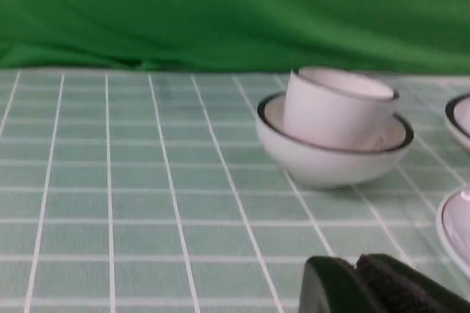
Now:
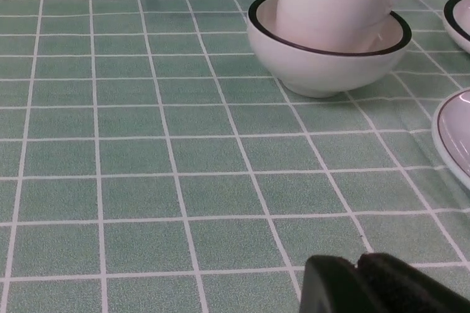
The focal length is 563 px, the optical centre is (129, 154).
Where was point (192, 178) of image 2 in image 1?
[203, 263]
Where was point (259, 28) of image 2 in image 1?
[267, 125]
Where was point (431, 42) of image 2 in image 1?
[433, 138]
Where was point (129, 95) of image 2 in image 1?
[142, 180]
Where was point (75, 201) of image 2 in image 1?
[88, 279]
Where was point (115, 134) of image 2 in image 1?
[129, 216]
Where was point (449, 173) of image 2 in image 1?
[453, 265]
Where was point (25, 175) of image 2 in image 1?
[41, 254]
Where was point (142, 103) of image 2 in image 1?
[154, 188]
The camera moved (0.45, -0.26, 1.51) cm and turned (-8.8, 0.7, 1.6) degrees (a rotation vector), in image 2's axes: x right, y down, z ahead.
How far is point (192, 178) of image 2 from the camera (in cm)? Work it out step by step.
Match in image 1: (203, 263)
Lens distortion: small
With the camera's turn undone = (203, 263) rotated by (8.8, -0.7, -1.6) degrees = (197, 173)
Shift in x = 197 - 192 = 5 px, too small to triangulate
Depth ≈ 34.7 cm
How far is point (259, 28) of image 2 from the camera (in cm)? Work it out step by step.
Match in image 1: (267, 125)
Lens distortion: small
With the camera's turn undone = (267, 125) rotated by (8.8, -0.7, -1.6) degrees = (260, 33)
Shift in y = 33 - 28 = 5 px, too small to triangulate
Depth ≈ 39.8 cm
